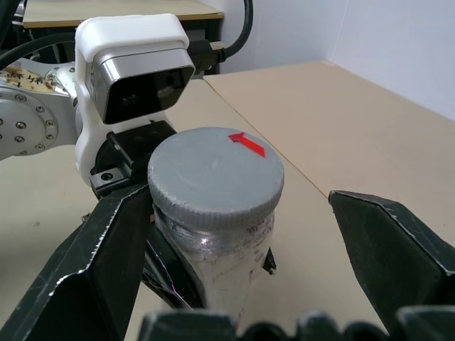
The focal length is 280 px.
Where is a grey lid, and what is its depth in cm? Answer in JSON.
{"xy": [210, 184], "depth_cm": 8.7}
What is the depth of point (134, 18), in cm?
11.5
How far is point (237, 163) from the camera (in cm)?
9.6
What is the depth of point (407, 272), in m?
0.064
